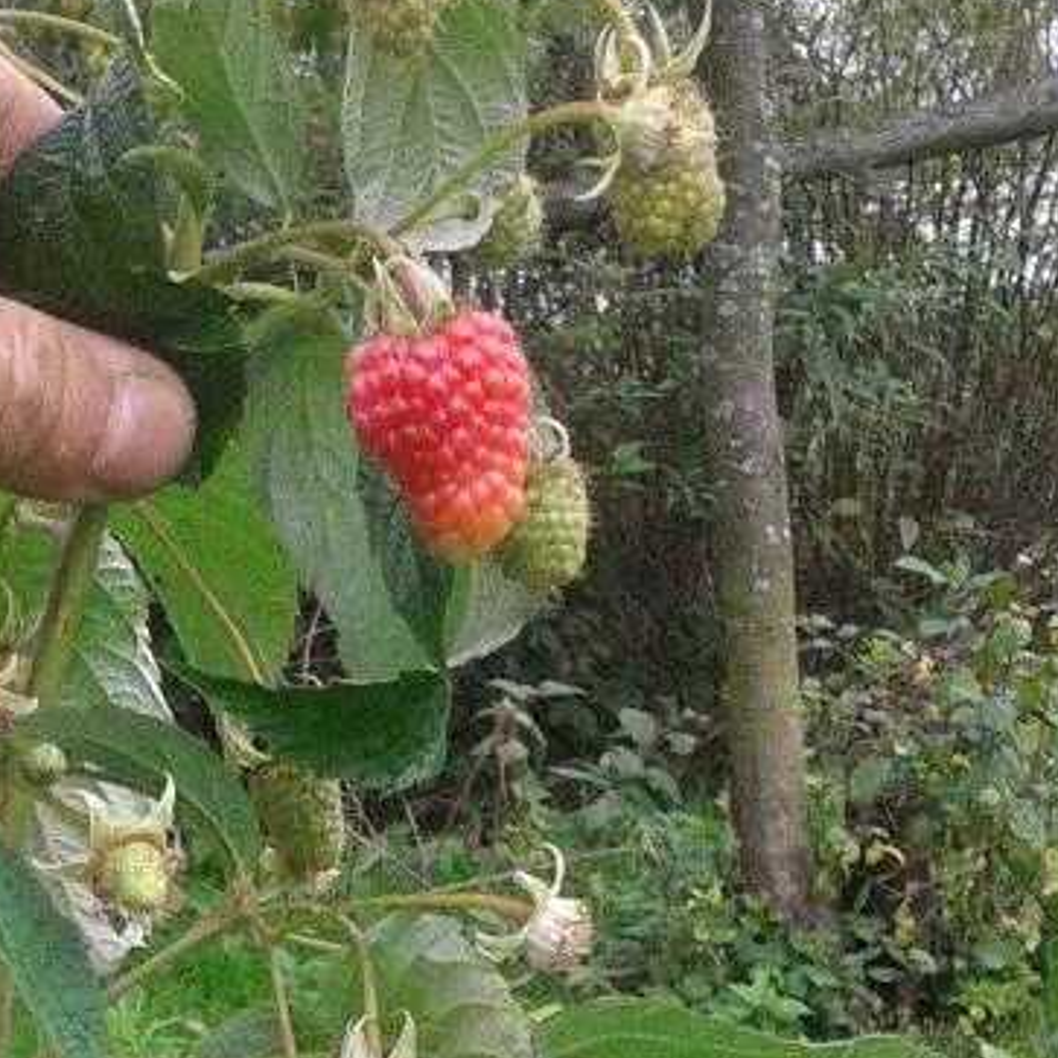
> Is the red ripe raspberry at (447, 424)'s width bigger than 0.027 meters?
No.
